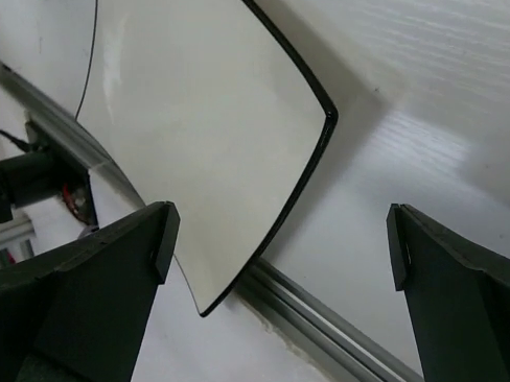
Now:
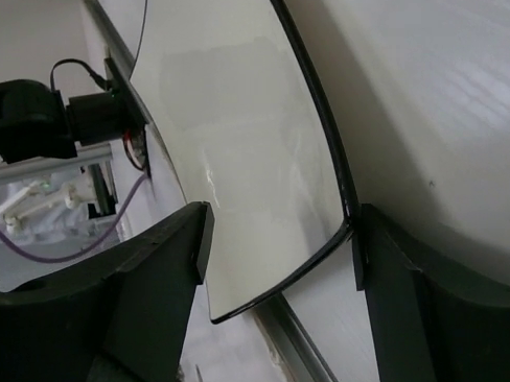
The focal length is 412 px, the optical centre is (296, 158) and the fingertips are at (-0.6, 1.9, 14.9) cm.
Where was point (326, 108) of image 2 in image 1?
[292, 49]
